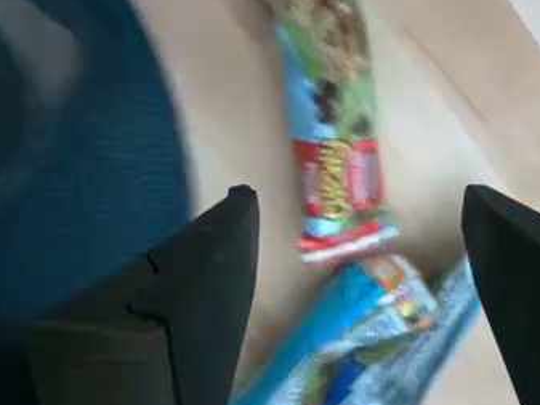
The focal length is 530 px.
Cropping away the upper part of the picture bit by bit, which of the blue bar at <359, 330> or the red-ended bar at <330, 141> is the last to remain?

the blue bar

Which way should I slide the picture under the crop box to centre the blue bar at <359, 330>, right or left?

left

